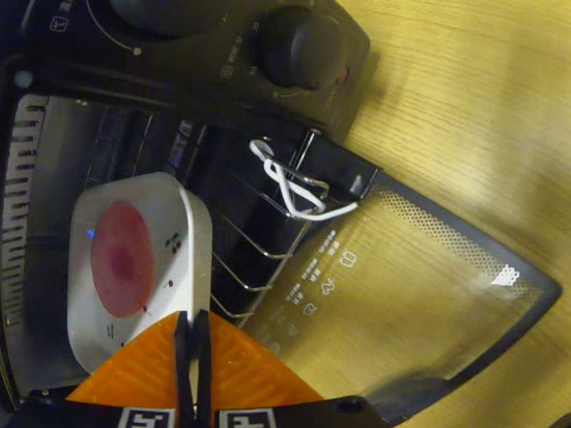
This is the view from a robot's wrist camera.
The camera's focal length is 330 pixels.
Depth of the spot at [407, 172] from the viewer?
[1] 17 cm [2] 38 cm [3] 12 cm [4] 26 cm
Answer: [1] 17 cm
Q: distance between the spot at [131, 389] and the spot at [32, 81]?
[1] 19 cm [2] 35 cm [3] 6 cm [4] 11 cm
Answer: [4] 11 cm
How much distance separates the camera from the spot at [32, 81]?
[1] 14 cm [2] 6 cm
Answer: [2] 6 cm
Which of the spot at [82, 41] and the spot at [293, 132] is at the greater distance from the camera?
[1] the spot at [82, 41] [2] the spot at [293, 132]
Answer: [2] the spot at [293, 132]
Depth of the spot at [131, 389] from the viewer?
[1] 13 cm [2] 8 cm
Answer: [2] 8 cm
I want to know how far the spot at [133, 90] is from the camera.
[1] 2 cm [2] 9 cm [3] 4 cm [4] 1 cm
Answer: [2] 9 cm
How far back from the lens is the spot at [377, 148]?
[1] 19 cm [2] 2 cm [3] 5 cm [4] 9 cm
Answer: [1] 19 cm
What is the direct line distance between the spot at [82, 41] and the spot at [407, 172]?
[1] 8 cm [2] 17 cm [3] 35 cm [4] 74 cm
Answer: [2] 17 cm
